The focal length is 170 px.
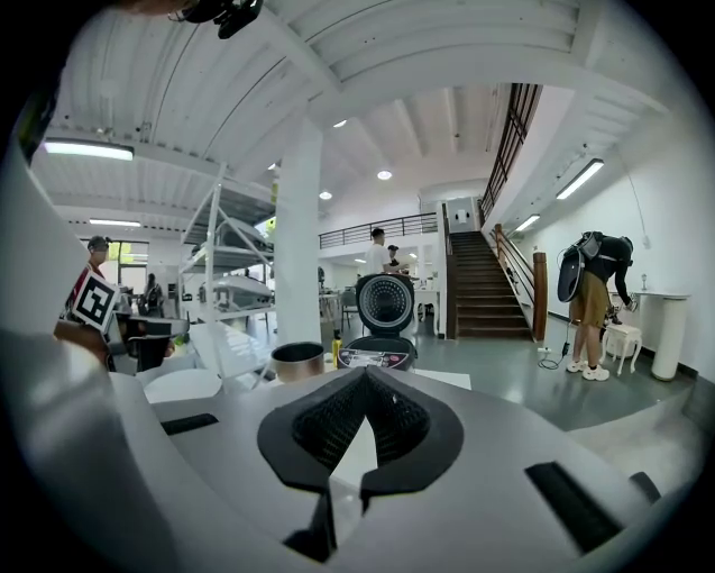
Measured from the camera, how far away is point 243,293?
1056mm

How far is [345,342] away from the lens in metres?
2.681

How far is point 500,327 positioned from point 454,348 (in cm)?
105.5

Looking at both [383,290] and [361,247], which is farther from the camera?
[361,247]

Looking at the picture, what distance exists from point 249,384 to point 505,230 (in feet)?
18.690

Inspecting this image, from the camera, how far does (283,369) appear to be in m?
0.599

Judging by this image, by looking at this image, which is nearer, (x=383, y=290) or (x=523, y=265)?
(x=383, y=290)

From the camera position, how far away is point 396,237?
6117mm

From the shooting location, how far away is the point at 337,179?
625.0 cm

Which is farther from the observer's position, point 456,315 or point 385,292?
point 456,315

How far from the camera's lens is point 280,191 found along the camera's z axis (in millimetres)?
1160

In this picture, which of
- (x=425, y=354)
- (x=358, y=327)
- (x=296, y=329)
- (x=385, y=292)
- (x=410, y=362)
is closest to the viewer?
(x=410, y=362)

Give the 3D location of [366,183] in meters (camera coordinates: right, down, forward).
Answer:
(0.334, -4.213, 6.292)

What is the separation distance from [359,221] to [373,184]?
1614 millimetres

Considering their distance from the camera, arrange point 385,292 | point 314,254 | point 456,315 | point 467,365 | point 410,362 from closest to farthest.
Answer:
point 410,362
point 385,292
point 314,254
point 467,365
point 456,315

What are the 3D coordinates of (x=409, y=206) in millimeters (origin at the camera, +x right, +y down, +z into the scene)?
(1917, -3025, 5823)

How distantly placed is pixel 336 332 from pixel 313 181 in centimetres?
118.1

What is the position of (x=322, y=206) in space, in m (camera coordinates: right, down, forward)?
(-1.651, -3.749, 7.417)

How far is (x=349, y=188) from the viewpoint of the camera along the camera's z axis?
21.827ft

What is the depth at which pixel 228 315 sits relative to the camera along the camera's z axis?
0.939 m

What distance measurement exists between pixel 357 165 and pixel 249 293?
648.3cm

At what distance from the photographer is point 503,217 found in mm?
3028

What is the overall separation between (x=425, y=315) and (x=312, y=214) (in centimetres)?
349.6
